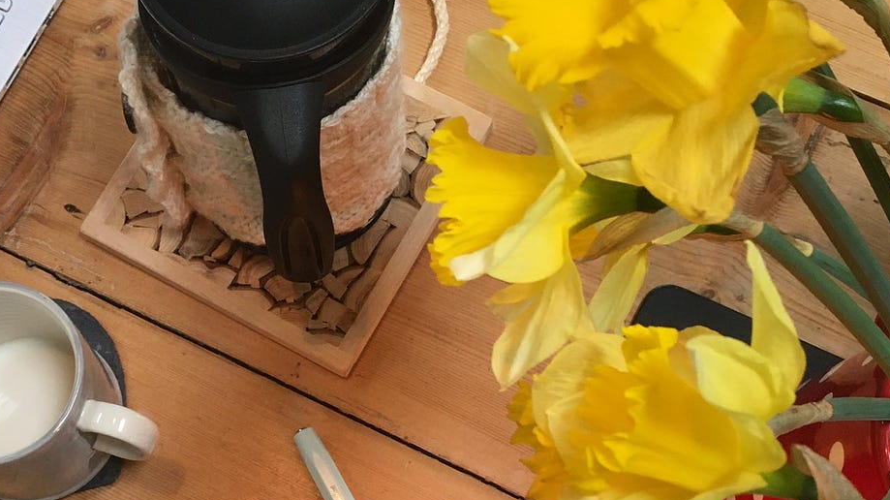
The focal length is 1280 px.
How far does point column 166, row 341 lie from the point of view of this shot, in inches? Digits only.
25.8

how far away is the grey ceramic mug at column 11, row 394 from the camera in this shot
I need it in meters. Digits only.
0.636

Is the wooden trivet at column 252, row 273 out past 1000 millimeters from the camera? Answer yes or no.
no

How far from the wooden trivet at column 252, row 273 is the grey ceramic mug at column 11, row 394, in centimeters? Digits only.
13.5

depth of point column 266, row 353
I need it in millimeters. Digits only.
652

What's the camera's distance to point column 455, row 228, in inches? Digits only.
14.4

